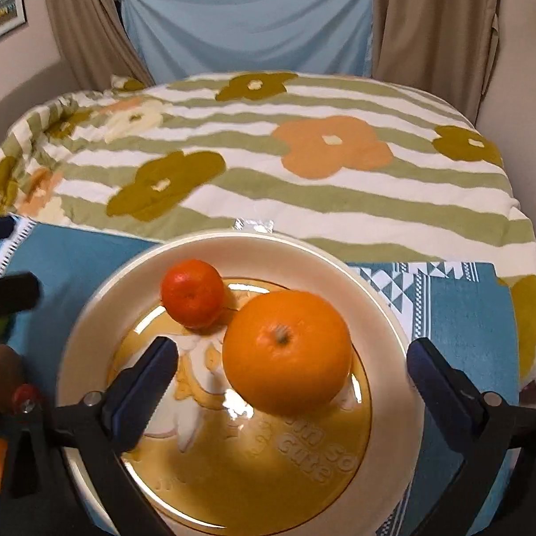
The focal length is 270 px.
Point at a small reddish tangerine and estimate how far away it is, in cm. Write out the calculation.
Pixel: (193, 293)
Edges: (189, 328), (195, 259)
Size in the image = sqrt((195 - 189)^2 + (328 - 259)^2) = 69 px
Physical size: about 3.9 cm
Depth = focal length * physical size / size in the image = 270 * 3.9 / 69 = 15.3 cm
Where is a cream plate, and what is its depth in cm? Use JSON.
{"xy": [87, 328], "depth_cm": 13.0}
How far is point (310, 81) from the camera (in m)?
0.778
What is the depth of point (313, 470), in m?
0.110
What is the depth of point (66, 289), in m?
0.186
